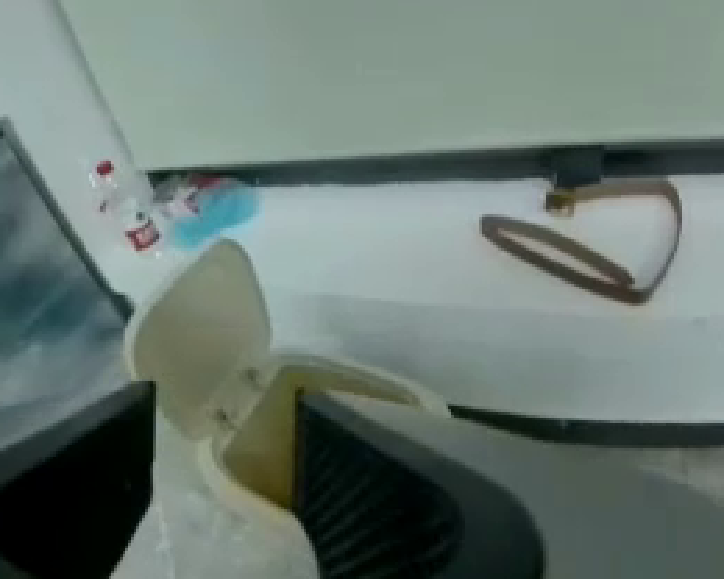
how far behind the surface at (x=355, y=132), depth-wise, is the surface at (x=321, y=215)? (Unit: cm) Digits only.
=> 14.5
How far back from the lens is the surface at (x=575, y=424)? (Unit: cm) Digits only.
=> 77.5
How much greater is the camera distance to the surface at (x=519, y=391) than to the surface at (x=329, y=382)? (Unit: cm) Digits only.
=> 14.7
How much larger is the depth of the surface at (x=402, y=185) than that of the surface at (x=583, y=368)? (Unit: cm) Digits only.
=> 19.5
